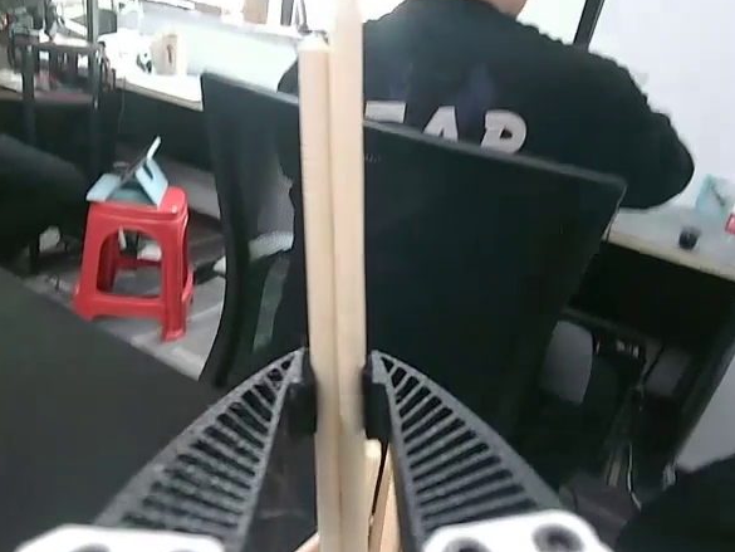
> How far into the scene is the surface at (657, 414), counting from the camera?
The depth at the surface at (657, 414) is 1.63 m.
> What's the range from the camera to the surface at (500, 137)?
Looking through the camera, the surface at (500, 137) is about 0.62 m away.
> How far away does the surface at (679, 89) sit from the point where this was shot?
The camera sees the surface at (679, 89) at a depth of 1.53 m.
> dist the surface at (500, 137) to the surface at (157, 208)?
The real-world distance between the surface at (500, 137) and the surface at (157, 208) is approximately 1.15 m.
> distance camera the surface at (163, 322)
The picture puts the surface at (163, 322) at a depth of 1.58 m.
